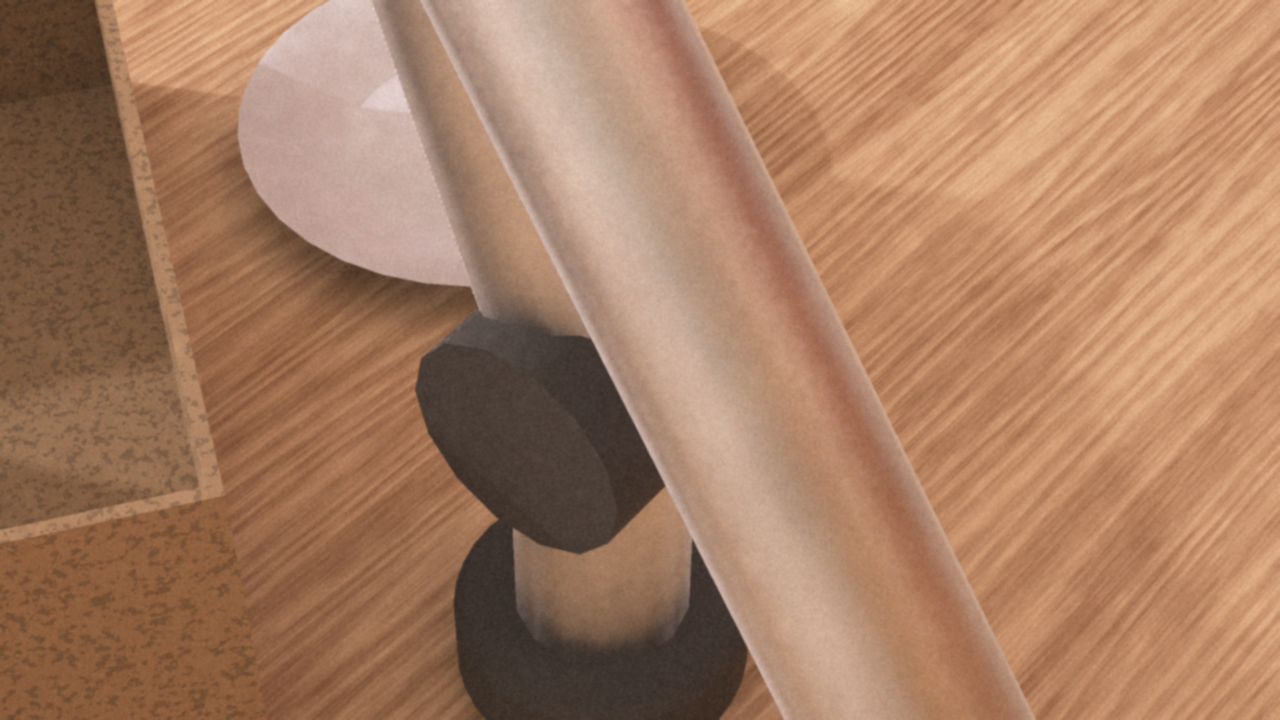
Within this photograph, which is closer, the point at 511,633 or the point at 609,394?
the point at 609,394

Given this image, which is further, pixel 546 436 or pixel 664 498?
pixel 664 498

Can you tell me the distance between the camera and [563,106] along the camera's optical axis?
0.584 metres

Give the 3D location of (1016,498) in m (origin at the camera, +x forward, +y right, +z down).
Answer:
(0.899, 0.147, 0.054)

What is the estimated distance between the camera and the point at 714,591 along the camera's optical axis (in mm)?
823

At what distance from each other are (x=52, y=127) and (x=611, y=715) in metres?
0.419

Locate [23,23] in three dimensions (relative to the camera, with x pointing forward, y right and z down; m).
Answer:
(1.015, -0.272, -0.148)

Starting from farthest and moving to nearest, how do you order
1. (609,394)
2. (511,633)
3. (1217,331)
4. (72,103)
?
(72,103) → (1217,331) → (511,633) → (609,394)

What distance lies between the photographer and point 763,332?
0.594 m

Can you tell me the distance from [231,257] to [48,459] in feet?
0.424

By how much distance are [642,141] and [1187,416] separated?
1.363 ft

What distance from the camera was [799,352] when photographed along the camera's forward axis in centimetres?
59.9

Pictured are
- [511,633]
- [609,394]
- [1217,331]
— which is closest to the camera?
[609,394]

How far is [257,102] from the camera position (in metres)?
1.021

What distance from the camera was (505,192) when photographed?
0.660m

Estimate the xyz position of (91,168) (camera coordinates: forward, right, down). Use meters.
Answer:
(1.015, -0.242, -0.084)

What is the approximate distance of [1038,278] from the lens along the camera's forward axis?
98.0 centimetres

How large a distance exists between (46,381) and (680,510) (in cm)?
39.6

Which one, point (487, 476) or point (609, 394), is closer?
point (609, 394)

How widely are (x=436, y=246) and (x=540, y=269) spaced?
30.8cm

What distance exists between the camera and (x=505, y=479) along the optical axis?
2.378 feet

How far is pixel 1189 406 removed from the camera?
0.932 m

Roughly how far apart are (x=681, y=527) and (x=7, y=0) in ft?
1.409
